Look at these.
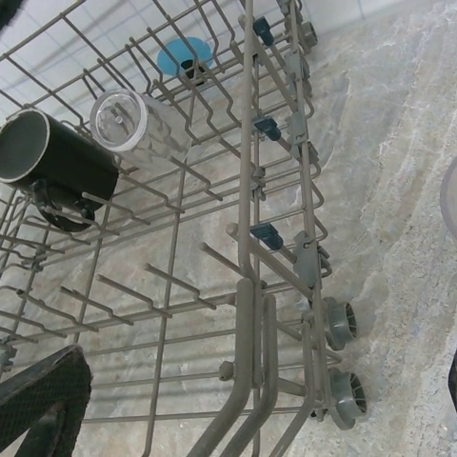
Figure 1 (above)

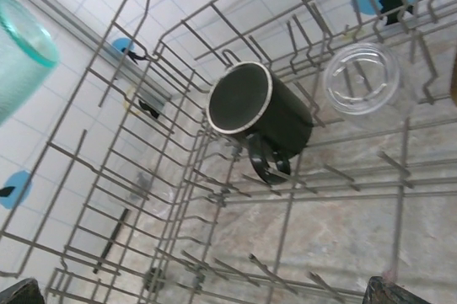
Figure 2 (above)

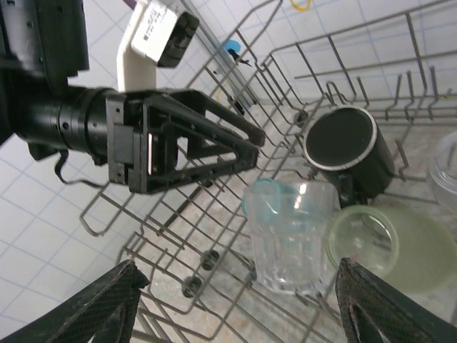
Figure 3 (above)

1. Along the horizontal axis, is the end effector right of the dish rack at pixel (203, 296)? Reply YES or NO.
YES
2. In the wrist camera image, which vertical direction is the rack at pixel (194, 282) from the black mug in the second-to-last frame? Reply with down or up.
down
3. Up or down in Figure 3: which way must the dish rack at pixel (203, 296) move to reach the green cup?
up
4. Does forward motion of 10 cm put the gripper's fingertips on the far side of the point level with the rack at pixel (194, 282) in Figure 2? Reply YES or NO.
NO
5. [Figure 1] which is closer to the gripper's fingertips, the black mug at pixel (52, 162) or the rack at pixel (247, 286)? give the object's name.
rack
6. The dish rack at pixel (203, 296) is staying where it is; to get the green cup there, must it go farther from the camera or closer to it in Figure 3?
farther
